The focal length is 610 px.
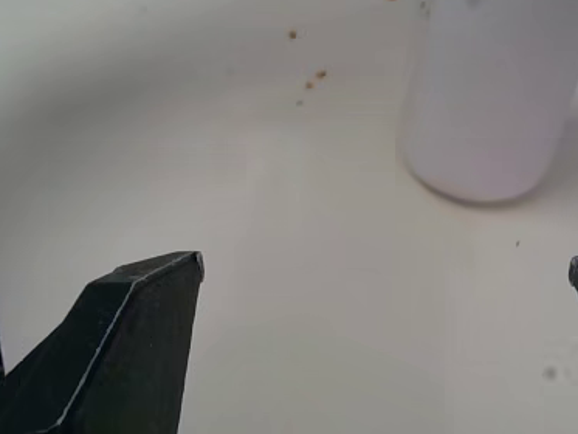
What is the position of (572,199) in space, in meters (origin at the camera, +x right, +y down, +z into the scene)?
(0.145, -0.009, 0.302)

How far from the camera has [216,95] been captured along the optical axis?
1.127 feet

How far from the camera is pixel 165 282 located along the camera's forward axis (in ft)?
0.28

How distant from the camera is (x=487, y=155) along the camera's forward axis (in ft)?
0.90

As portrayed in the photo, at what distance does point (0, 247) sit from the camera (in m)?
0.28

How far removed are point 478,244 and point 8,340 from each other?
0.21 m

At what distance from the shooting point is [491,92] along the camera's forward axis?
0.25m

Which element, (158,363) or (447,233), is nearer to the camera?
(158,363)

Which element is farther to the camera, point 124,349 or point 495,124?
point 495,124

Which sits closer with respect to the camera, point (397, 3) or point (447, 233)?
point (447, 233)

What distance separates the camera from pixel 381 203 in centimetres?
29.8

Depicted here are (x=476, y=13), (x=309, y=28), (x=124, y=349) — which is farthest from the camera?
(x=309, y=28)

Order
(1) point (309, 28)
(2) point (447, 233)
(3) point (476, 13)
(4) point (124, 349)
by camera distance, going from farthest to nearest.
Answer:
(1) point (309, 28) > (2) point (447, 233) > (3) point (476, 13) > (4) point (124, 349)

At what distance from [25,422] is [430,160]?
254mm

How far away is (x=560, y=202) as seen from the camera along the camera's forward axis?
30.0 cm

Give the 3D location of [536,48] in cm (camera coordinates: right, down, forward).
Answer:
(9.7, -6.6, 23.1)

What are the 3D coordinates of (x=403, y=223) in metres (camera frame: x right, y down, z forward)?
(0.055, 0.003, 0.291)

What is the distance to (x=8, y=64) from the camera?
1.180 ft

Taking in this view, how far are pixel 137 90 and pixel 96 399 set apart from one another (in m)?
0.30

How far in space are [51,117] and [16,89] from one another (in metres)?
0.03

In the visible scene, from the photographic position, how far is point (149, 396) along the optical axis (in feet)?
0.26

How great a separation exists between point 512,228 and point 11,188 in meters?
0.24

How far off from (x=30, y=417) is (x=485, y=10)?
0.22 m
